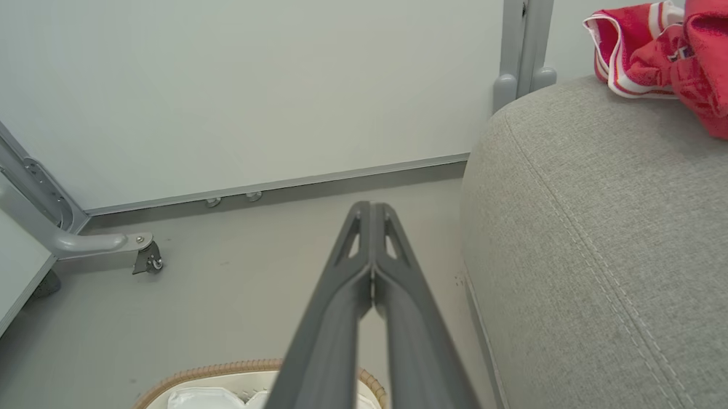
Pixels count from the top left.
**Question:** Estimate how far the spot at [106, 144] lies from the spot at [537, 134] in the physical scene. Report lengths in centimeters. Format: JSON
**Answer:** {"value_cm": 73.9}

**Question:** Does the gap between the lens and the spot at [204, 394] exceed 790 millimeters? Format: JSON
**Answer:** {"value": false}

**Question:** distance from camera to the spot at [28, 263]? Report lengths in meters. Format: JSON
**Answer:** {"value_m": 0.627}

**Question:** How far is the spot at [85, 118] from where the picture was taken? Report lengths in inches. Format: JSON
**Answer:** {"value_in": 24.6}

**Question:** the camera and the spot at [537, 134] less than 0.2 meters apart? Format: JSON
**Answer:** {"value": false}

